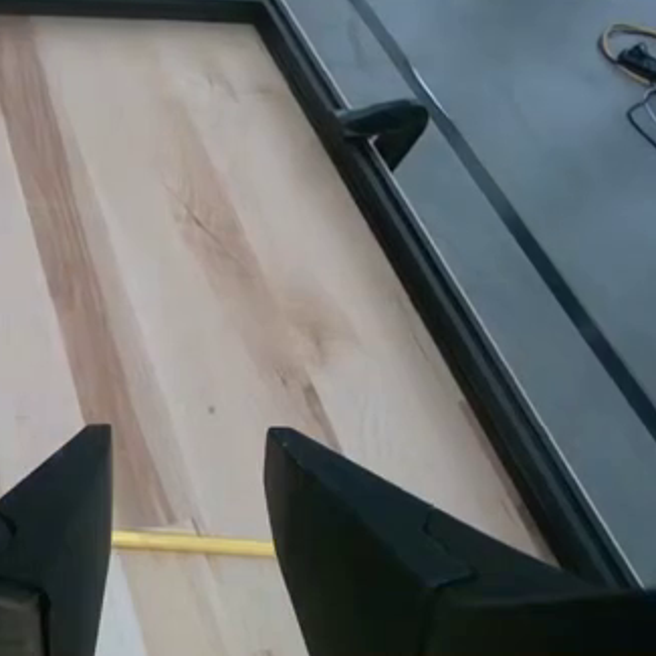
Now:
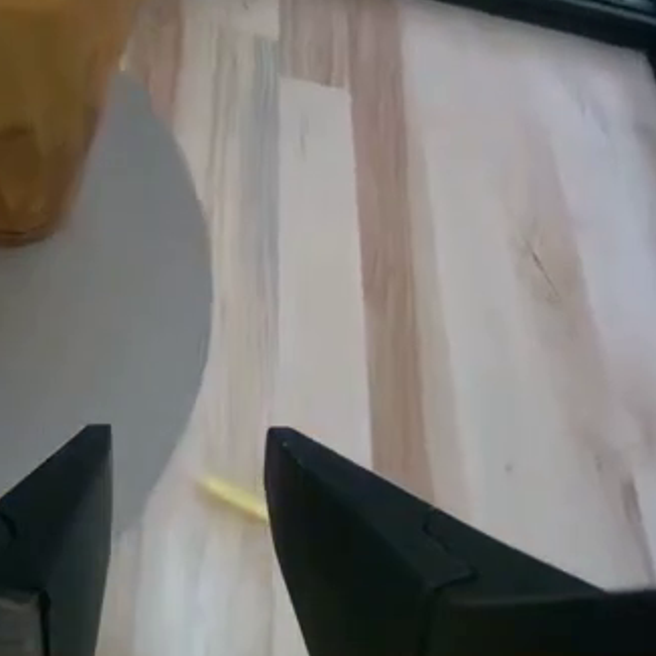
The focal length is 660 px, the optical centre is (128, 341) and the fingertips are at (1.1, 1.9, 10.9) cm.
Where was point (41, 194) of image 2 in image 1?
out of view
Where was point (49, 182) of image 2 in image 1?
out of view
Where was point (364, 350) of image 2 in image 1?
[62, 343]
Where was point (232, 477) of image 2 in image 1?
out of view
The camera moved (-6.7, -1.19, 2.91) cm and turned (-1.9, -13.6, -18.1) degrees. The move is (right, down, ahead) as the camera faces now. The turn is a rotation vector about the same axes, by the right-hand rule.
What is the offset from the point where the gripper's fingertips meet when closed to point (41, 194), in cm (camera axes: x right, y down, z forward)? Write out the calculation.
Match in image 1: out of view, so can't triangulate
Depth by eye ≈ 29.3 cm
Right of the camera = (x - centre x) × depth / focal length = (41 - 128) × 29.3 / 660 = -3.9 cm
Down from the camera = (y - centre y) × depth / focal length = (194 - 341) × 29.3 / 660 = -6.5 cm
From the fingertips = (right, down, depth) - fingertips = (-3.9, -6.5, 29.3) - (1.1, 1.9, 10.9) = (-5.0, -8.4, 18.4) cm
Between the fingers? no
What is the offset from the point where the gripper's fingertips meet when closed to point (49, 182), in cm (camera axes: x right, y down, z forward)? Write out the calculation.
Match in image 1: out of view, so can't triangulate
Depth by eye ≈ 29.0 cm
Right of the camera = (x - centre x) × depth / focal length = (49 - 128) × 29.0 / 660 = -3.5 cm
Down from the camera = (y - centre y) × depth / focal length = (182 - 341) × 29.0 / 660 = -7.0 cm
From the fingertips = (right, down, depth) - fingertips = (-3.5, -7.0, 29.0) - (1.1, 1.9, 10.9) = (-4.6, -8.9, 18.1) cm
Between the fingers? no
